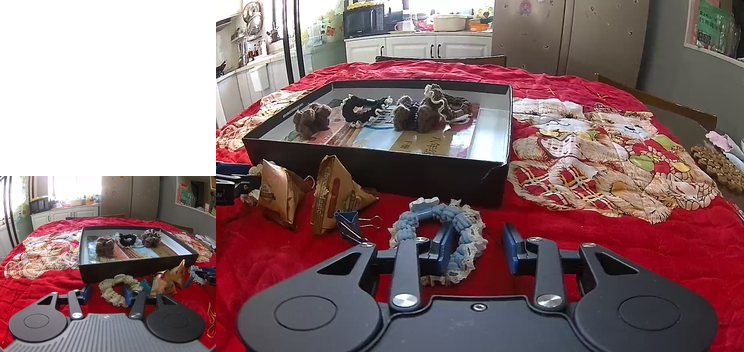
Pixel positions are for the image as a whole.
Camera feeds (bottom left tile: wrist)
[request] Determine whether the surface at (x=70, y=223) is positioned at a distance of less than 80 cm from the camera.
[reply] Yes
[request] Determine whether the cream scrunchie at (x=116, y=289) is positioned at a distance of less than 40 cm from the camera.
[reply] Yes
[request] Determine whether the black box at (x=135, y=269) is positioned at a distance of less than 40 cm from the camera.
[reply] Yes
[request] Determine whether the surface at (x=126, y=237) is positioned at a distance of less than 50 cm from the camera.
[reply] Yes
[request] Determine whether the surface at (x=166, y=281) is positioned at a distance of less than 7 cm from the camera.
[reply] No
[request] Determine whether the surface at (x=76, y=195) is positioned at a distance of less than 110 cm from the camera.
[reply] No
